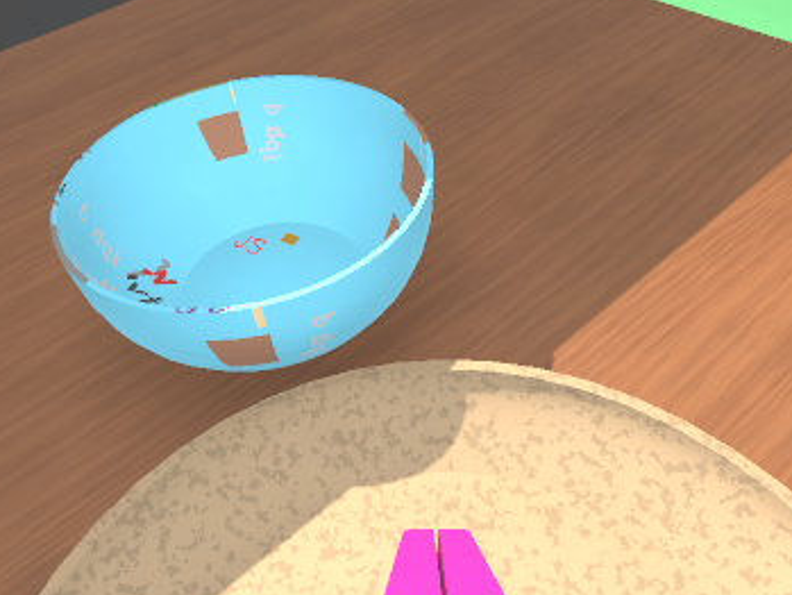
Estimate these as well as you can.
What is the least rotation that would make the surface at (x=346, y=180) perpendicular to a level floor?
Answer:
Approximately 35°.
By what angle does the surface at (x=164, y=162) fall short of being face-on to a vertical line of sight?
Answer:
Approximately 76°.
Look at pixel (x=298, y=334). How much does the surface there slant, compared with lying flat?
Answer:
Approximately 81°.
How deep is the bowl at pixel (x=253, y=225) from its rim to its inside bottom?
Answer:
Approximately 53 mm.
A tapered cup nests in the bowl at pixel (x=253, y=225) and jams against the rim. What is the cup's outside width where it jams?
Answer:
Approximately 122 mm.
